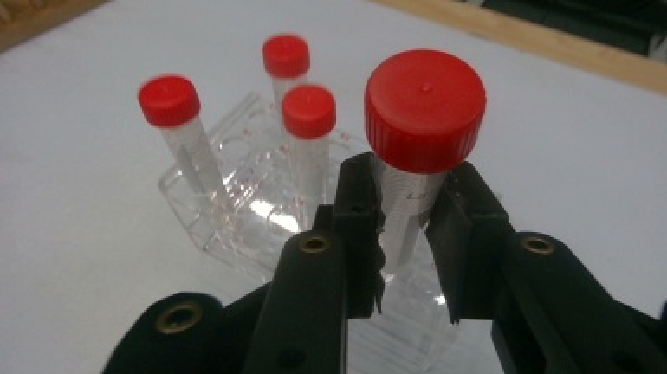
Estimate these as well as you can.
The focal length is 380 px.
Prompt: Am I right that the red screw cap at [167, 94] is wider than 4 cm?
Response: No.

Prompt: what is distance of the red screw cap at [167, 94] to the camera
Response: 14.3 cm.

